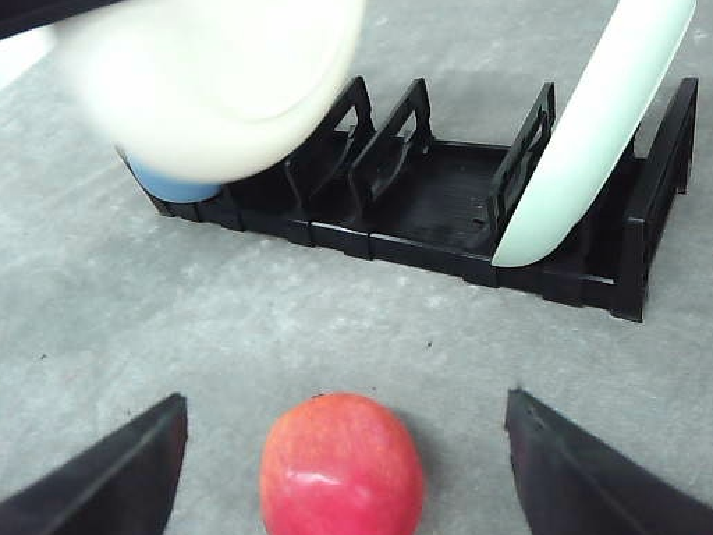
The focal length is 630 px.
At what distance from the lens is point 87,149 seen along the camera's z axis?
0.666 meters

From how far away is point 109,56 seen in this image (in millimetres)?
256

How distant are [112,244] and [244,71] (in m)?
0.297

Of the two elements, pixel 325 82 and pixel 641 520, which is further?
pixel 325 82

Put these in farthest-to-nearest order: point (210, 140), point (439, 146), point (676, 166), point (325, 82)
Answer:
1. point (439, 146)
2. point (676, 166)
3. point (325, 82)
4. point (210, 140)

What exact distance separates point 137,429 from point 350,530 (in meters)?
0.181

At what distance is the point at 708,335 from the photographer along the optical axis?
332mm

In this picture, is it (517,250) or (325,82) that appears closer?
(517,250)

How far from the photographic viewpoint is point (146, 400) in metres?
0.414

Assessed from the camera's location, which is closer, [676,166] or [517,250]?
[517,250]

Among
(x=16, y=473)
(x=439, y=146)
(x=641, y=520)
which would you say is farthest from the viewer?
(x=439, y=146)

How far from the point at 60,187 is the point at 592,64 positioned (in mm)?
550

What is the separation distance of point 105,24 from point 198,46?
0.041m

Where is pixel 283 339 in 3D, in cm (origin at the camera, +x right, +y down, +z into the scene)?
(-4.8, 4.7, 41.5)

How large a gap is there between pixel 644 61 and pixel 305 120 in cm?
16.5

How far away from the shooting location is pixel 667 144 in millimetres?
326

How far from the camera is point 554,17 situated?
0.568 m

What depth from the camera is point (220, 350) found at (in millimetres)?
424

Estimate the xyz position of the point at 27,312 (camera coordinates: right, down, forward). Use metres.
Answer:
(-0.269, 0.037, 0.513)

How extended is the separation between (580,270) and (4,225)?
21.21 inches

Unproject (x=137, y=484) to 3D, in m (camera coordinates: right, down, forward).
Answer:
(-0.034, 0.034, 0.099)

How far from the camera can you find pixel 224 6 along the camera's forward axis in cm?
27.9

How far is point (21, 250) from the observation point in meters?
0.577
